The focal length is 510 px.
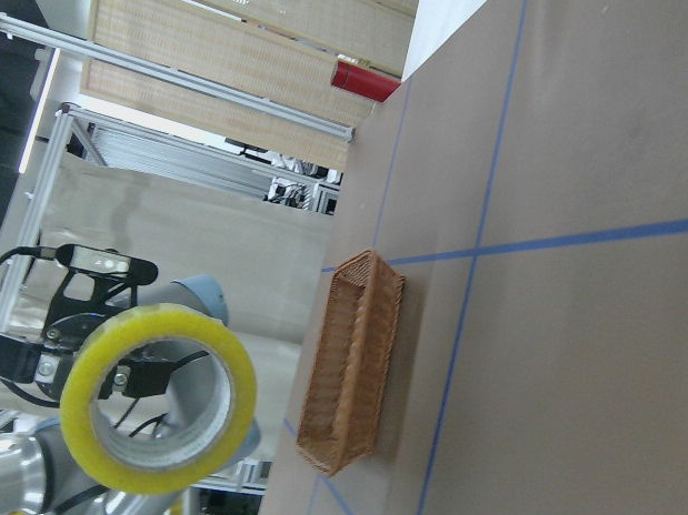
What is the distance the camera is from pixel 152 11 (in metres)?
1.63

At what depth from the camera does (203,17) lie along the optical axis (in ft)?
5.44

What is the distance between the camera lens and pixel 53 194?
1.76m

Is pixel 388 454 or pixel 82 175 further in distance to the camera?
pixel 82 175

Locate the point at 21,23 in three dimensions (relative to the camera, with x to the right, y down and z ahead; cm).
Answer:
(-76.9, -55.8, 122.3)

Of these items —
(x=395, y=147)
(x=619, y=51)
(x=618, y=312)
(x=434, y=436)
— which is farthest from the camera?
(x=395, y=147)

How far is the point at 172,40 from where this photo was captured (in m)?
1.68

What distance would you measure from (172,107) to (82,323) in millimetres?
1502

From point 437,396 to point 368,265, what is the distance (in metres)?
0.29

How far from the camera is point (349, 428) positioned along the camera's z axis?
28.89 inches

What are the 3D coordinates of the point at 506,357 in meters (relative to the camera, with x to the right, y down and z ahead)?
(0.165, 0.102, 0.519)

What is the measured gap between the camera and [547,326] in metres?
0.47

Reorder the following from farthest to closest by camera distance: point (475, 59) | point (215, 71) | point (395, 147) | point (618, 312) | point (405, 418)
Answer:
point (215, 71) > point (395, 147) > point (475, 59) > point (405, 418) > point (618, 312)

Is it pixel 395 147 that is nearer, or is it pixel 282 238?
pixel 395 147

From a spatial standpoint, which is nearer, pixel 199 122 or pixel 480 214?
pixel 480 214

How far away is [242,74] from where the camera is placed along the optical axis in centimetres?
176.5

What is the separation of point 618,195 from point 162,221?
1.66m

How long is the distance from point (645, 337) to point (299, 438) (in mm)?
652

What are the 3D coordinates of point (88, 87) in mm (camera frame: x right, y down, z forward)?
(-859, -574, 1728)

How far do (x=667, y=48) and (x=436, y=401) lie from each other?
0.44 metres

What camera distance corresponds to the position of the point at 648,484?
338 mm

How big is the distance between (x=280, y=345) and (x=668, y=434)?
1556 mm

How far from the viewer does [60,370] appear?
43.4 centimetres
